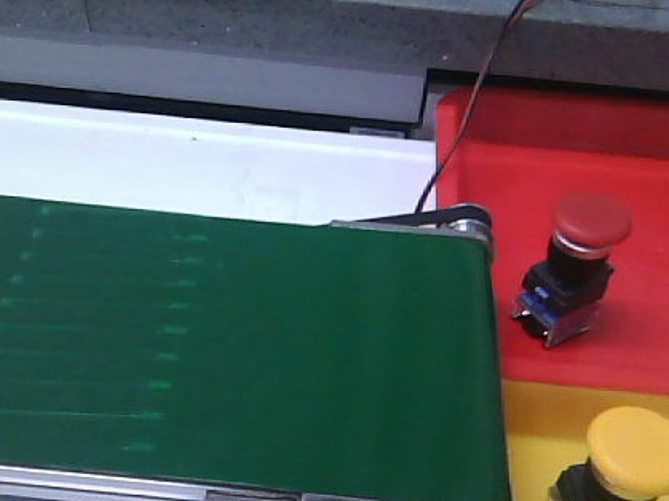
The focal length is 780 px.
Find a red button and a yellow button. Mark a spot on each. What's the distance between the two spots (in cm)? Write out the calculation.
Red button: pixel (596, 220), depth ≈ 36.8 cm
Yellow button: pixel (642, 455), depth ≈ 28.6 cm
Offset across the image ≈ 10.0 cm
Depth offset = 36.8 - 28.6 = 8.2 cm
Total distance = sqrt(offset across the image^2 + depth offset^2) = sqrt(10.0^2 + 8.2^2) = 12.9 cm
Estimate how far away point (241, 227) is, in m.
0.370
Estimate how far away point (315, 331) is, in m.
0.330
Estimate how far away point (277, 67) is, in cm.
52.1
